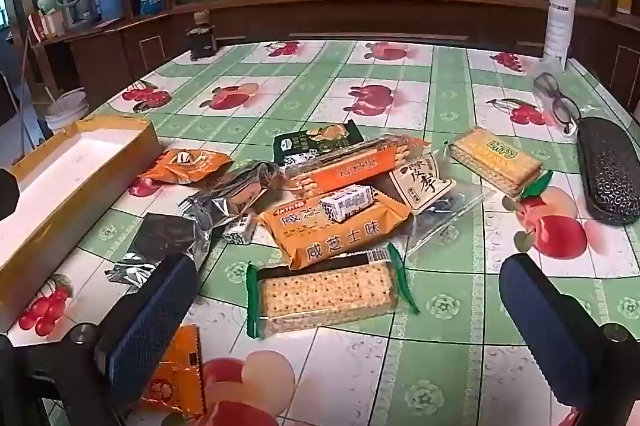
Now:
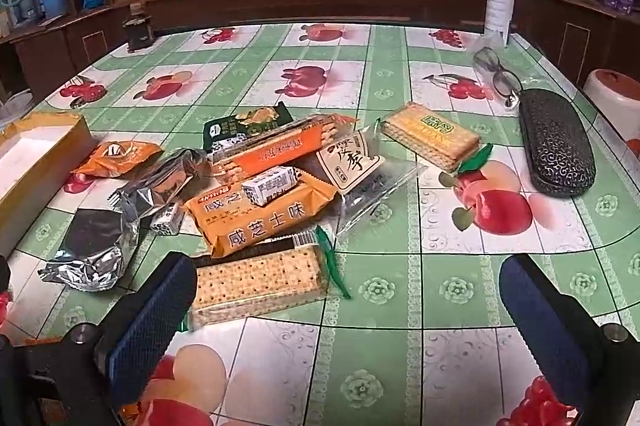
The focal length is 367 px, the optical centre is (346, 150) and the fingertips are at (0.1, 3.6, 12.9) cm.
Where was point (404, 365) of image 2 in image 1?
[464, 377]
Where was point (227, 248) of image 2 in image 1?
[305, 261]
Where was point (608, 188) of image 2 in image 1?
out of view
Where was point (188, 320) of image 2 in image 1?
[259, 327]
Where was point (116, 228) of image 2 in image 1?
[189, 234]
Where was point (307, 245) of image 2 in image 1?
[381, 261]
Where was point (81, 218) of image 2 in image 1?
[150, 222]
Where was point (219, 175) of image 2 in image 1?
[295, 189]
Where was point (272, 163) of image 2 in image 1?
[348, 181]
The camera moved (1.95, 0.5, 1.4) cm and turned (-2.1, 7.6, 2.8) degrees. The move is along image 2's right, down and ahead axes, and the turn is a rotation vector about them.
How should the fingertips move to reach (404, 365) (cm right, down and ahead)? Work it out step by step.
In image 1: (464, 377)
Lens distortion: too large to triangulate
Depth by eye ≈ 17.7 cm
Right of the camera ≈ 3.2 cm
Down from the camera ≈ 12.0 cm
From the fingertips = (right, down, depth) − fingertips = (3.2, 12.0, 17.7) − (0.1, 3.6, 12.9) = (3.1, 8.4, 4.8) cm
Is that point where the fingertips would close? no
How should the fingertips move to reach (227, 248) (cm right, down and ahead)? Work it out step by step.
In image 1: (305, 261)
Lens distortion: too large to triangulate
Depth by eye ≈ 21.6 cm
Right of the camera ≈ -7.4 cm
Down from the camera ≈ 6.2 cm
From the fingertips = (right, down, depth) − fingertips = (-7.4, 6.2, 21.6) − (0.1, 3.6, 12.9) = (-7.5, 2.6, 8.7) cm
Is that point where the fingertips would close? no
